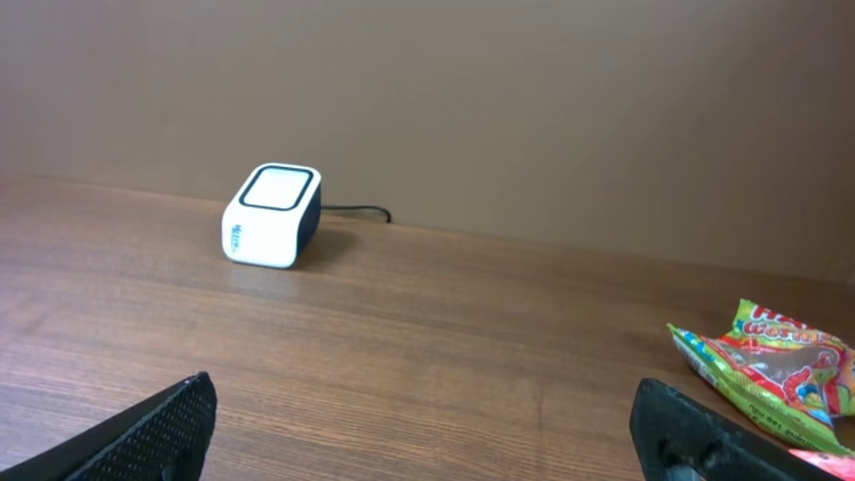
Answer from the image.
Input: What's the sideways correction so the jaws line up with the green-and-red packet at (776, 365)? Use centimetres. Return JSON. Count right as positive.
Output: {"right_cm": 29.1}
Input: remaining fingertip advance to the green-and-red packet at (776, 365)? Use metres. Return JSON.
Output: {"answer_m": 0.210}
